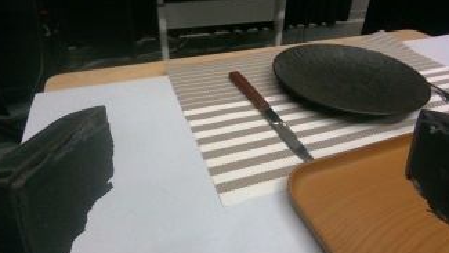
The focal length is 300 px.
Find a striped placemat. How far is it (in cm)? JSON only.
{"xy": [249, 159], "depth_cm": 29.8}
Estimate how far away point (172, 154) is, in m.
0.302
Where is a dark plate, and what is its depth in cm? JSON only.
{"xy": [347, 78], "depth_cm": 43.3}
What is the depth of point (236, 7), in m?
1.876
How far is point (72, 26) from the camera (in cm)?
172.3
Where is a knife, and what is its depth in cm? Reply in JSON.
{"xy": [242, 83], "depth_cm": 41.1}
